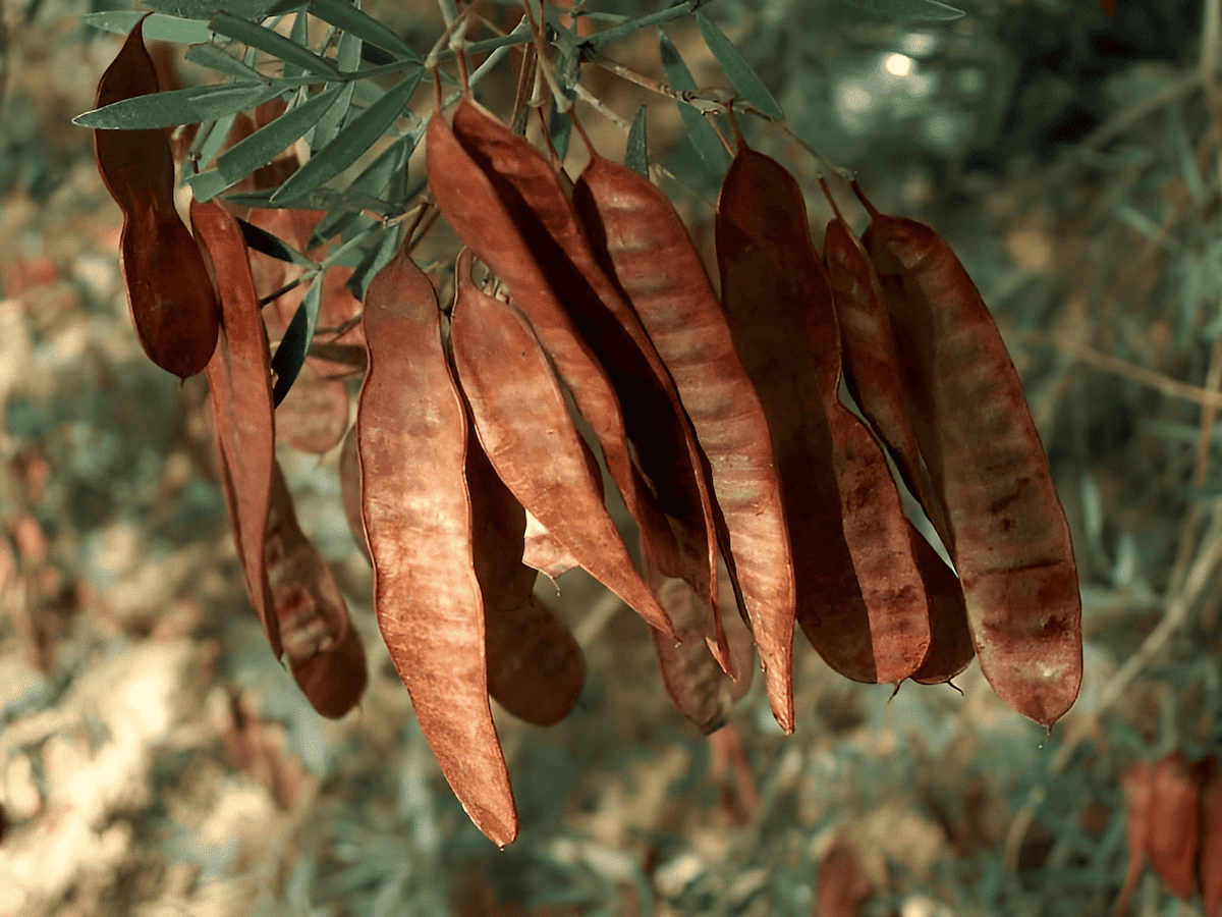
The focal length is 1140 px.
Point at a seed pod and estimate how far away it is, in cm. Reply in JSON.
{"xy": [426, 540], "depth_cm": 18.3}
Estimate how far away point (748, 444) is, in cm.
18.6
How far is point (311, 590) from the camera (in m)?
0.26
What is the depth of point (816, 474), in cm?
20.3
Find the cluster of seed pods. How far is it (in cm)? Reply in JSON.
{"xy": [662, 440], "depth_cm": 19.2}
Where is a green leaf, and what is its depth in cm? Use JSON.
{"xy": [177, 105], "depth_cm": 19.6}
